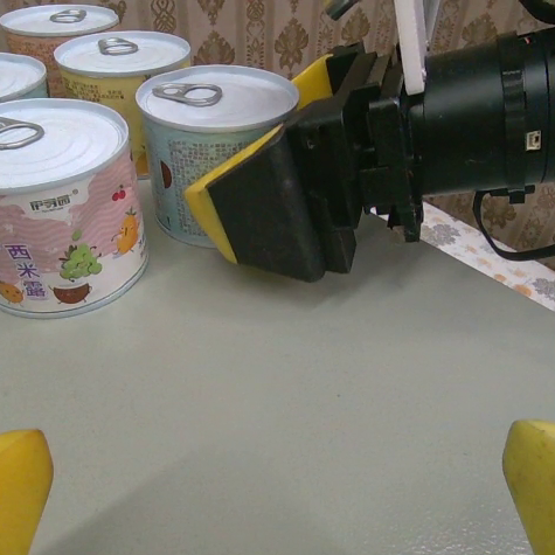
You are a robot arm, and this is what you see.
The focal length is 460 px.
To set a cup down as far from the pink-labelled can seen at (32, 210) as possible, which side of the image should it go on, right or left?
Answer:
right
Suppose an object were set at the exact midpoint of the pale blue can seen at (210, 129) and the pink-labelled can seen at (32, 210). Would it show up right of the pale blue can seen at (210, 129) in the image?
Answer:
no
